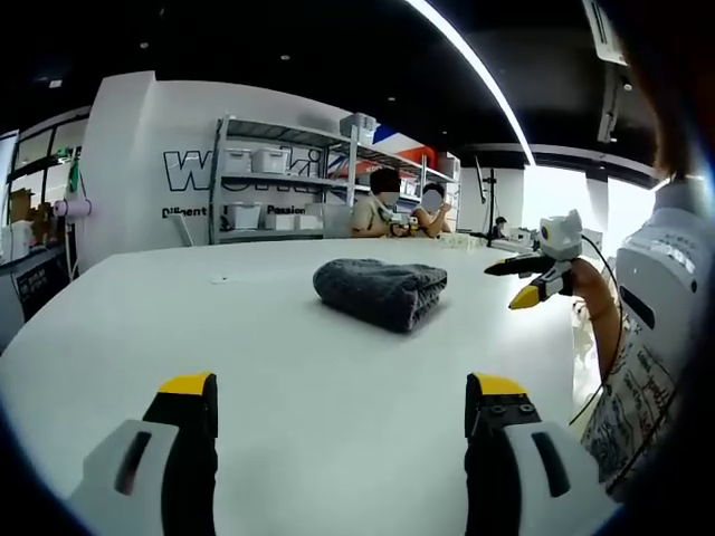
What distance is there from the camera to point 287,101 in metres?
2.545

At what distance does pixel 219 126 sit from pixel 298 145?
3.723ft

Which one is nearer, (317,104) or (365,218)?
(365,218)

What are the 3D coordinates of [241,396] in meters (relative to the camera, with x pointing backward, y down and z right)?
(-0.169, 0.111, -0.095)

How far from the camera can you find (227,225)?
6.912 feet

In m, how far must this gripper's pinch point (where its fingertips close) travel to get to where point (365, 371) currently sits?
0.117

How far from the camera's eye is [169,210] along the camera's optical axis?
1.940m

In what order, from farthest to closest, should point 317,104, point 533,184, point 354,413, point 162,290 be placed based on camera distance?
point 533,184 → point 317,104 → point 162,290 → point 354,413

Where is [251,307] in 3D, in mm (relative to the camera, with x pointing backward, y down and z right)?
(-356, 61, -160)

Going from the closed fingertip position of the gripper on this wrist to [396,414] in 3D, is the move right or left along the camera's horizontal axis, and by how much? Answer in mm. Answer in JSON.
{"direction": "right", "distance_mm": 40}

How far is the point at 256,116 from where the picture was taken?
7.639 ft

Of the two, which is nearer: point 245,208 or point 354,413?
point 354,413

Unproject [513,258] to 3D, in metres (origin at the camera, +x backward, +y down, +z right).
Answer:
(-0.373, -0.022, 0.309)

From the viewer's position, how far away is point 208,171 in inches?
84.47

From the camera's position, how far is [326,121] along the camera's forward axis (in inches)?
119.26

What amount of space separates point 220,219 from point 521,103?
465.9 cm

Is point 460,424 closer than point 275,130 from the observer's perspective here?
Yes

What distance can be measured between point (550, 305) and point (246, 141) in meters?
3.021

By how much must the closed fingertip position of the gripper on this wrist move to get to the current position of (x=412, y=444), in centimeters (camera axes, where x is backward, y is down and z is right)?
(-1.0, 7.8, 4.8)

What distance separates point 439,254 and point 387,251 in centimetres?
26.6

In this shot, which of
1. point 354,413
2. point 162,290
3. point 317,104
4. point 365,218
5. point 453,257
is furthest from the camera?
point 317,104

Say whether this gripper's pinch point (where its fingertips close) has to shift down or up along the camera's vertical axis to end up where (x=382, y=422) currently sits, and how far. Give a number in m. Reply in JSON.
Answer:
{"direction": "down", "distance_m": 0.071}

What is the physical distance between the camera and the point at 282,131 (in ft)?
7.256

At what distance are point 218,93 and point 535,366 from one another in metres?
3.323

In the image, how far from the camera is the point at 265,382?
0.195 meters

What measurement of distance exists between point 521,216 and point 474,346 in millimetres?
6178

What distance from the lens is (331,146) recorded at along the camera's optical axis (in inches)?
118.03
